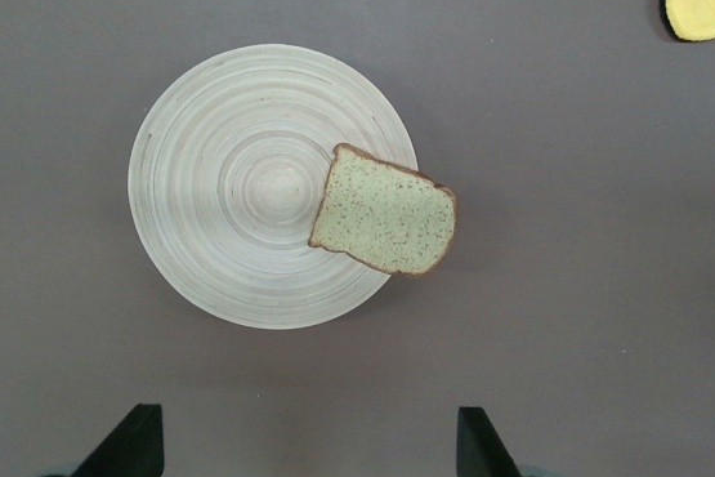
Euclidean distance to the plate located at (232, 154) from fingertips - 16.1 inches
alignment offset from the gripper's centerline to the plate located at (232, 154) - left 4.3 inches, up 4.2 inches
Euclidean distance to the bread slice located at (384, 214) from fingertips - 14.3 inches
